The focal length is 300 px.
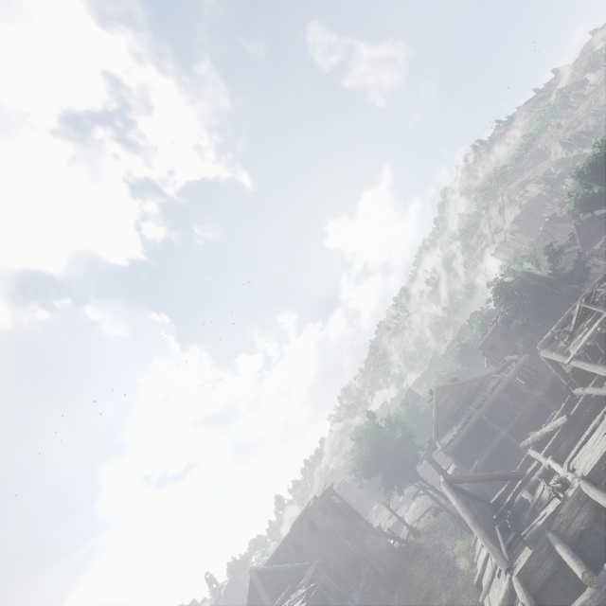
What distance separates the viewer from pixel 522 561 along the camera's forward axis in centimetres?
1173

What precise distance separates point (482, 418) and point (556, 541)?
17689mm

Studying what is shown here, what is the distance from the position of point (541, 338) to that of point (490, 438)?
14.4 meters

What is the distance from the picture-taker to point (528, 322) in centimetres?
3231

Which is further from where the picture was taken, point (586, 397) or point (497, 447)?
point (497, 447)

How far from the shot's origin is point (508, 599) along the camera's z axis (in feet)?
38.3

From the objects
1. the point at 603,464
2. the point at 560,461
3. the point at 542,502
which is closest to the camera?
the point at 603,464

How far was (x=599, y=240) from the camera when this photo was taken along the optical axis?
40094mm

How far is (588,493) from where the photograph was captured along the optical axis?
35.5ft

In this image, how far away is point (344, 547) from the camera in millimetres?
27172

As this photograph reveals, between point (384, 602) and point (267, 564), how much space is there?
1233 cm

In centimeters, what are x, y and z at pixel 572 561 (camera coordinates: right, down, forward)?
(871, 837, 980)

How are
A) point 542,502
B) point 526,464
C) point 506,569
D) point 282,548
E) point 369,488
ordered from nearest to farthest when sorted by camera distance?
point 506,569
point 542,502
point 526,464
point 282,548
point 369,488

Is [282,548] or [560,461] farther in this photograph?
[282,548]

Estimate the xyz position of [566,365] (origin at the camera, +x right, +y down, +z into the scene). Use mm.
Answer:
(29999, 7163, 34469)

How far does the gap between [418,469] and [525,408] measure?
6107 cm

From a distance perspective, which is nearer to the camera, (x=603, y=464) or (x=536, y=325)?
(x=603, y=464)

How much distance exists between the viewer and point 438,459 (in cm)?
6700

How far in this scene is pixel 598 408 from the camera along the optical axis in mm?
16422

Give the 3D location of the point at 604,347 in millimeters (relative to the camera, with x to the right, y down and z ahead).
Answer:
(18118, 2645, 18203)

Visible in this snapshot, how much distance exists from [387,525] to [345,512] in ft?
141

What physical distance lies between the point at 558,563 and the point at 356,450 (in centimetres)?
3013

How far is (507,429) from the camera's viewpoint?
1019 inches
